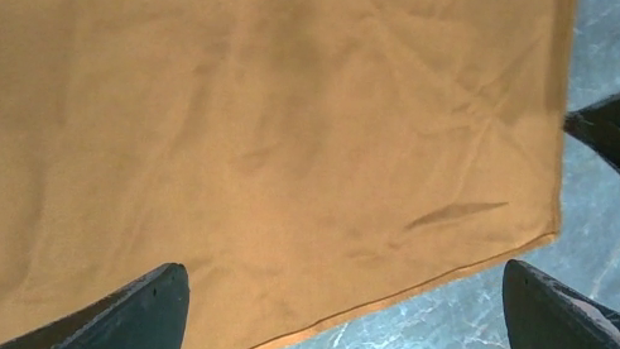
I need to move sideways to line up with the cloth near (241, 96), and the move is 2 in left.
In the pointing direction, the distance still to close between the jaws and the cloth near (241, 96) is 6 in.
